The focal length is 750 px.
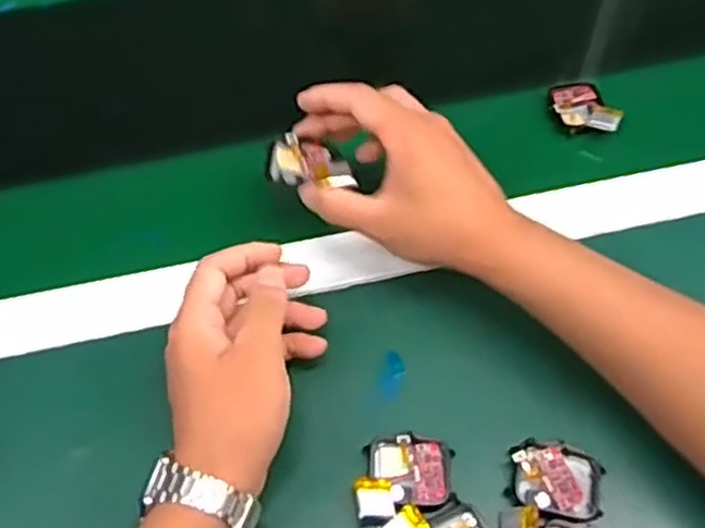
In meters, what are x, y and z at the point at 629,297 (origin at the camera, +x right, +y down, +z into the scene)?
(0.139, 0.016, 0.384)

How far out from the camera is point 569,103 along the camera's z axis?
54.4 cm

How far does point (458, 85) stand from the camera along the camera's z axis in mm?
973

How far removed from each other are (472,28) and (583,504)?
687mm

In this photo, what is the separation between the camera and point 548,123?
21.76 inches

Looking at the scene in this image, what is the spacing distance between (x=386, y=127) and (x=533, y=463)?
197 millimetres

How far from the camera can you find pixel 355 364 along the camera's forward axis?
44.8 cm

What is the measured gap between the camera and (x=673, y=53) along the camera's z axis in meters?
0.904

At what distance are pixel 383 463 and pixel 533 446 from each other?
0.081 m

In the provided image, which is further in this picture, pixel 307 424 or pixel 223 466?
pixel 307 424

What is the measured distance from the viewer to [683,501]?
397mm

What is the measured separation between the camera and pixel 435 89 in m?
0.974

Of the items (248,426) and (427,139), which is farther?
(427,139)

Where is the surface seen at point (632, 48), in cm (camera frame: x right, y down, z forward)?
(33.9, -26.4, 90.8)

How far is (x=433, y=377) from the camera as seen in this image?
1.462 ft

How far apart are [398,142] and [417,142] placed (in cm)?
1.1

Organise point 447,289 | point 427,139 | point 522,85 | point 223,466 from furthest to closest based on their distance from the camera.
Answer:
1. point 522,85
2. point 447,289
3. point 427,139
4. point 223,466

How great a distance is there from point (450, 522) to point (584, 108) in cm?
31.2

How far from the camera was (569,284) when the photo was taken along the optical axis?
0.394 metres

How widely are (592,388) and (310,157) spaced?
21.3 centimetres

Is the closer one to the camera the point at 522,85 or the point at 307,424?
the point at 307,424

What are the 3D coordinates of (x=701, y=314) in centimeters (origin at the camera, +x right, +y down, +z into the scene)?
(17.2, 2.4, 37.7)

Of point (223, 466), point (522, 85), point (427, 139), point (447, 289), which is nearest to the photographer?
point (223, 466)
